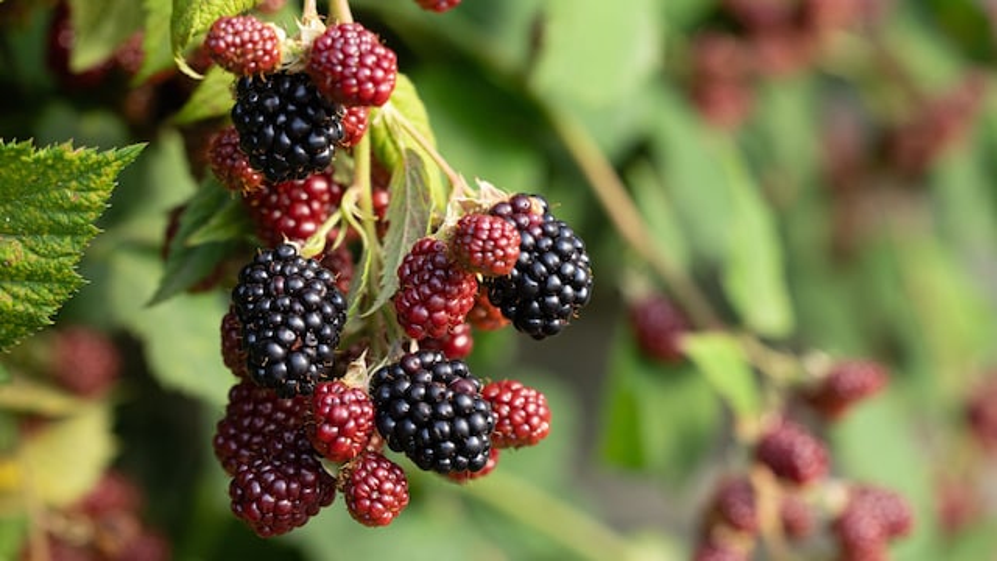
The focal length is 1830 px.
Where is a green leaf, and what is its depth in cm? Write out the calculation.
Location: (754, 259)
Endpoints: (732, 153), (768, 335)
Size in pixels = sqrt((768 - 732)^2 + (335 - 153)^2) = 186 px
Physical size: about 4.9 cm
Depth = focal length * physical size / size in pixels = 1830 * 4.9 / 186 = 48.2 cm
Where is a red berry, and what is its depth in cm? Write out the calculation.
Location: (281, 493)
Endpoints: (231, 505), (334, 480)
Size in pixels = sqrt((334 - 231)^2 + (505 - 480)^2) = 106 px
Physical size: about 1.7 cm
Depth = focal length * physical size / size in pixels = 1830 * 1.7 / 106 = 29.3 cm
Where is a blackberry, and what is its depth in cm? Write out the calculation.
Location: (288, 320)
Endpoints: (281, 245), (295, 393)
Size in pixels = sqrt((295 - 281)^2 + (393 - 245)^2) = 149 px
Physical size: about 2.3 cm
Depth = focal length * physical size / size in pixels = 1830 * 2.3 / 149 = 28.2 cm
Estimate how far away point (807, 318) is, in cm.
64.6
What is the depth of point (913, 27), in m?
0.64
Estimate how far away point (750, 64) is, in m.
0.57
